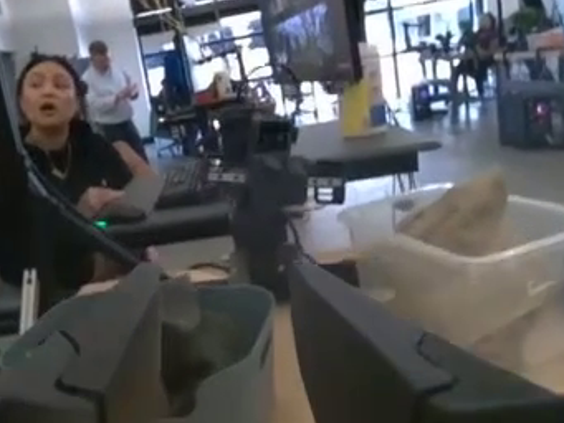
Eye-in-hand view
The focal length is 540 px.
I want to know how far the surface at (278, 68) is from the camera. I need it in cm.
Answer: 147.7 cm
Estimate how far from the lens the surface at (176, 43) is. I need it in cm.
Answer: 512.9 cm
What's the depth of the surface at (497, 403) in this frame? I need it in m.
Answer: 0.058 m
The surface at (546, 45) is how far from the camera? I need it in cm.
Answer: 522.1 cm
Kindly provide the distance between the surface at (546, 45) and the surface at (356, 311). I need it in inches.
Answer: 229.4 in
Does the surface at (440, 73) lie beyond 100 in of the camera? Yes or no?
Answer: Yes
